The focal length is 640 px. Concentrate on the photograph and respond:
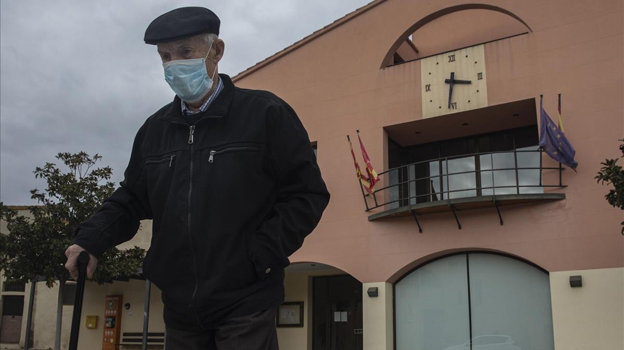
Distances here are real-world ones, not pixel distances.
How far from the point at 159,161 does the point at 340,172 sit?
46.9 feet

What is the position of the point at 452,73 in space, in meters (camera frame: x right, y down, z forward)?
(3.39, -2.45, 15.52)

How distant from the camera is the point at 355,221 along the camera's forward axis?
16.2 m

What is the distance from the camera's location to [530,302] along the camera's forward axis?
45.6ft

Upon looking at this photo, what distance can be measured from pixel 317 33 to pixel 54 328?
15720mm

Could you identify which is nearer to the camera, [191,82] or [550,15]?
[191,82]

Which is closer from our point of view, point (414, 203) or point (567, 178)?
point (567, 178)

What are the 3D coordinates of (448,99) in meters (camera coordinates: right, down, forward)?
(3.29, -1.82, 15.45)

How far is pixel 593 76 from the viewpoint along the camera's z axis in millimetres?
13703

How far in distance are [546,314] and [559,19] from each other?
653cm

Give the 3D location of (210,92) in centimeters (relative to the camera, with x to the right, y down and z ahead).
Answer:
(-42, -34, 264)

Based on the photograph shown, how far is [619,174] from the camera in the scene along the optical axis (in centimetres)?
1084

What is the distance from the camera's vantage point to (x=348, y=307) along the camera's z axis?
18109 mm

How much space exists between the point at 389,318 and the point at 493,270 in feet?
9.10

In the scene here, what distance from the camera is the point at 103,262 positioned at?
611 inches

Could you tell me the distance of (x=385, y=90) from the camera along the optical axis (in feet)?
54.0

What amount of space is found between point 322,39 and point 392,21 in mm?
2202

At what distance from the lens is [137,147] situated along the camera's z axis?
110 inches

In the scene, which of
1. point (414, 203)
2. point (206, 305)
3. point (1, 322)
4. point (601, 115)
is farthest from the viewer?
point (1, 322)

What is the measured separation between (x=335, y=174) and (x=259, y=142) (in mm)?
14491

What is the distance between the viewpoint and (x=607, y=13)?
45.2 feet

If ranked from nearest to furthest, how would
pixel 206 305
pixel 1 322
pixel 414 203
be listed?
pixel 206 305
pixel 414 203
pixel 1 322

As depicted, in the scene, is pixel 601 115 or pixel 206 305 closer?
pixel 206 305
